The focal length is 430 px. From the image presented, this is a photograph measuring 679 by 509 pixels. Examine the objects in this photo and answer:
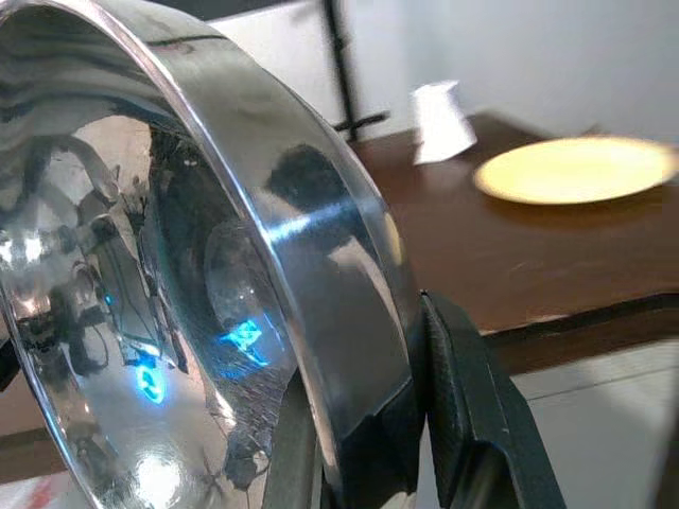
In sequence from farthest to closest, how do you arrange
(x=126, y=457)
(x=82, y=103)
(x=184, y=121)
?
1. (x=126, y=457)
2. (x=82, y=103)
3. (x=184, y=121)

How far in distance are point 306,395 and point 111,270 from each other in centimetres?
12.8

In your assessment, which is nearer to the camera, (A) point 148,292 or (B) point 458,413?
(B) point 458,413

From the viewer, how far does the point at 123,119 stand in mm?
128

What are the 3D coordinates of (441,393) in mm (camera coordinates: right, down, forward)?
(17, 25, 73)

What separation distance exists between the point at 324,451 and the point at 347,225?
34mm

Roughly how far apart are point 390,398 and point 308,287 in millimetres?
24

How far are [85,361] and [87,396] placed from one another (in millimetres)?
15

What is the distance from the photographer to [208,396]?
164 millimetres

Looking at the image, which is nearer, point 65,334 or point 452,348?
point 452,348

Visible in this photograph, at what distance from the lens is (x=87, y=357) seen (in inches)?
6.90

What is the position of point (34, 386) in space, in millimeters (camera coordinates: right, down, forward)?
(-127, 57, 176)

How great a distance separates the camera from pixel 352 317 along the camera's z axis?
0.06m

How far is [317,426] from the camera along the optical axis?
63 mm

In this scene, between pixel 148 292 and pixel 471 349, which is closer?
pixel 471 349

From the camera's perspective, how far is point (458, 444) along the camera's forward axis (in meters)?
0.06

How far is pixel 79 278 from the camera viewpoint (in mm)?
169

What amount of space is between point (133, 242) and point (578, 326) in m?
0.34

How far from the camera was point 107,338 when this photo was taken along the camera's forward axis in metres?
0.17

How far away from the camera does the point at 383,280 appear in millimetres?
70

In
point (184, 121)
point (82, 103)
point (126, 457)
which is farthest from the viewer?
point (126, 457)

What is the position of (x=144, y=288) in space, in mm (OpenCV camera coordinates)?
(-76, 15, 166)

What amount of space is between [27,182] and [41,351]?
7.1cm
